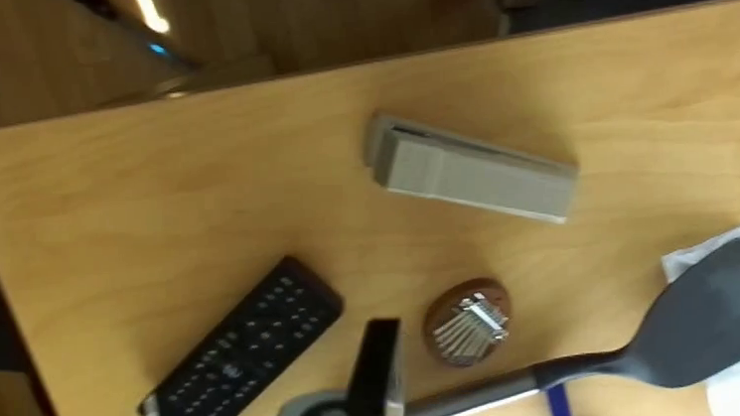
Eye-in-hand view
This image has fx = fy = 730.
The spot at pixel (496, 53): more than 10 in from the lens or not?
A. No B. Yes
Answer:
B. Yes
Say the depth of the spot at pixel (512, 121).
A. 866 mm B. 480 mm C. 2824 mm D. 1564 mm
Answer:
B. 480 mm
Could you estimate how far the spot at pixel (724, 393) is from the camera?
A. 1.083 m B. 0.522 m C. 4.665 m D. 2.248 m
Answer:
B. 0.522 m
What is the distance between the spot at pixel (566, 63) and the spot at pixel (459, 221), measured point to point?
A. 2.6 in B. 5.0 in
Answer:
B. 5.0 in
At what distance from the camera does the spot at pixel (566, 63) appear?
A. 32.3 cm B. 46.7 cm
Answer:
B. 46.7 cm
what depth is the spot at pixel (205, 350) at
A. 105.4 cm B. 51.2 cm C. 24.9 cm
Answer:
B. 51.2 cm
